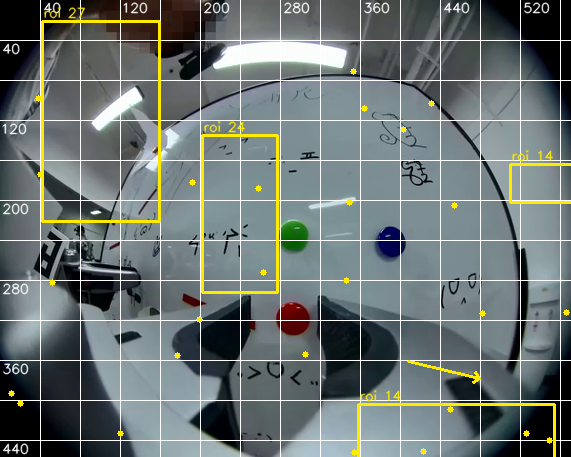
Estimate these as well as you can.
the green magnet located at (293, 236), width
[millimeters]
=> 28 millimetres
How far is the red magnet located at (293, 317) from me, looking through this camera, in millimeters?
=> 110 millimetres
